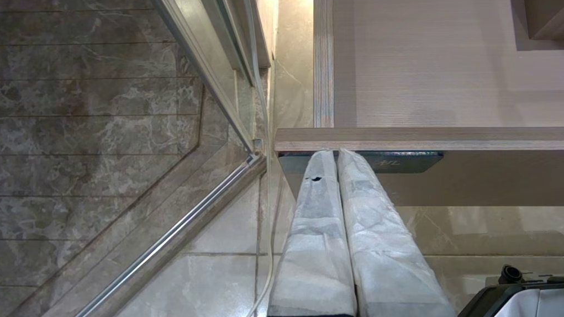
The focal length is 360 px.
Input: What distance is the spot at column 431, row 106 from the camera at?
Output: Around 16.4 in.
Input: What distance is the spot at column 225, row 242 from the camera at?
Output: Around 25.4 in.
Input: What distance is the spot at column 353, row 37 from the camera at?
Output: Around 17.7 in.
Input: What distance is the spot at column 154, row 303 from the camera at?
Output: Around 24.5 in.
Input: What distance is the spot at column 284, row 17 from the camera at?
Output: Around 30.9 in.
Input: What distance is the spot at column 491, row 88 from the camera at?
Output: Around 16.4 in.
